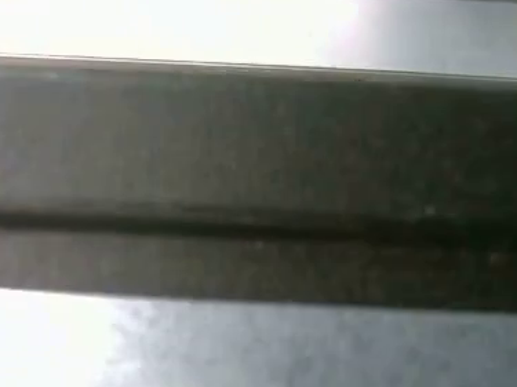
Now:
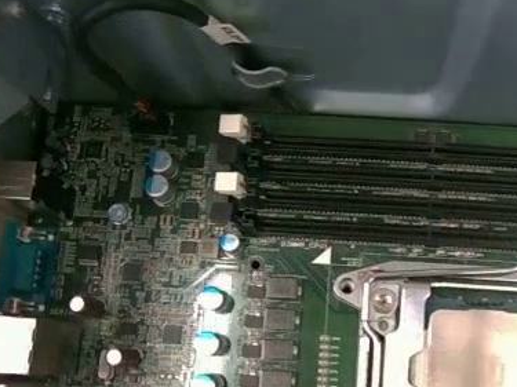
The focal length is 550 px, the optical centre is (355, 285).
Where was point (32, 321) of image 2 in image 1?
out of view
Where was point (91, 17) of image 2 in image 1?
out of view
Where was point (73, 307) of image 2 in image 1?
out of view
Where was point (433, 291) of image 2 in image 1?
out of view
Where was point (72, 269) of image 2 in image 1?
out of view
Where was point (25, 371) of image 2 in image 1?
out of view
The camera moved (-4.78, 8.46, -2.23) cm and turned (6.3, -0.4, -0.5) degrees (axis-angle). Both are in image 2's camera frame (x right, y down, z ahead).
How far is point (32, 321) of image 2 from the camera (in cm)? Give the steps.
In image 1: out of view, so can't triangulate
Depth by eye ≈ 15.8 cm
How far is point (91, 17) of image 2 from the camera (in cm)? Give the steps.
In image 1: out of view, so can't triangulate
Depth by eye ≈ 14.1 cm
